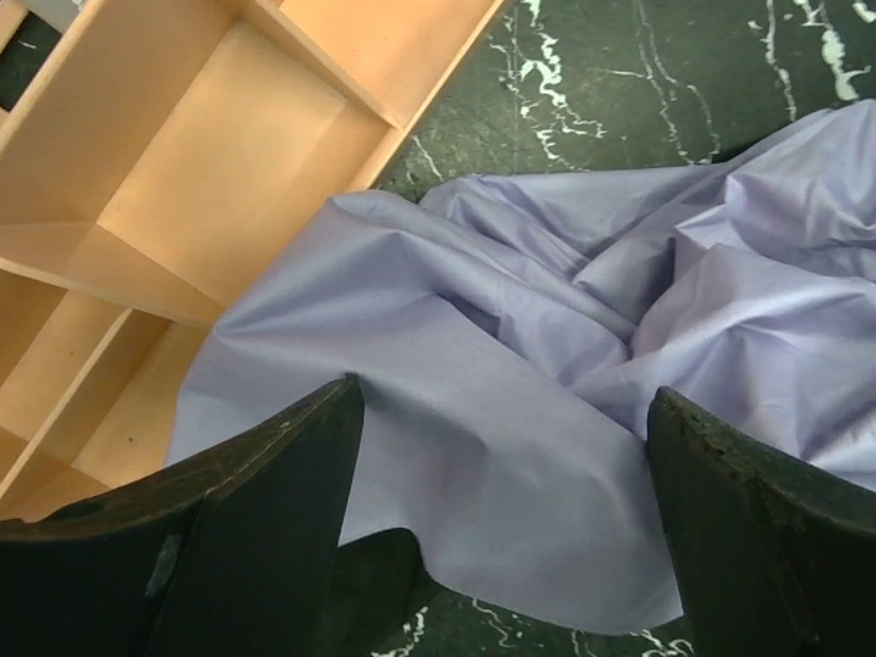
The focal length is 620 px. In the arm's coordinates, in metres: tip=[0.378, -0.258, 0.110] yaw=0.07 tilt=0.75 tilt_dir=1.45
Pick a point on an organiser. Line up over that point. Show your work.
Organiser: at (226, 99)
Where the gripper would land: (499, 391)
Offset right in the image ~ -0.074 m
Offset up in the image ~ 0.077 m
Image right, in the arm's axes = (cos(yaw), sin(yaw)) = (cos(0.07), sin(0.07)) = (0.998, 0.070)
Image up, in the arm's axes = (-sin(yaw), cos(yaw)) = (-0.070, 0.998)
Move = offset right * image right + offset up * image up = -0.074 * (0.998, 0.070) + 0.077 * (-0.070, 0.998) = (-0.079, 0.072) m
Goal = tip + move = (0.378, -0.258) + (-0.079, 0.072) = (0.299, -0.186) m
Length of the move = sqrt((-0.079)**2 + 0.072**2) = 0.107 m
Lined up to begin with (within 0.02 m)? 0.107 >= 0.02, so no
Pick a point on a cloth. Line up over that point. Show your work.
Cloth: at (777, 308)
Where the gripper would land: (499, 391)
Offset right in the image ~ 0.069 m
Offset up in the image ~ 0.019 m
Image right, in the arm's axes = (cos(yaw), sin(yaw)) = (cos(0.07), sin(0.07)) = (0.998, 0.070)
Image up, in the arm's axes = (-sin(yaw), cos(yaw)) = (-0.070, 0.998)
Move = offset right * image right + offset up * image up = 0.069 * (0.998, 0.070) + 0.019 * (-0.070, 0.998) = (0.068, 0.024) m
Goal = tip + move = (0.378, -0.258) + (0.068, 0.024) = (0.446, -0.234) m
Length of the move = sqrt(0.068**2 + 0.024**2) = 0.072 m
Lined up to begin with (within 0.02 m)? 0.072 >= 0.02, so no
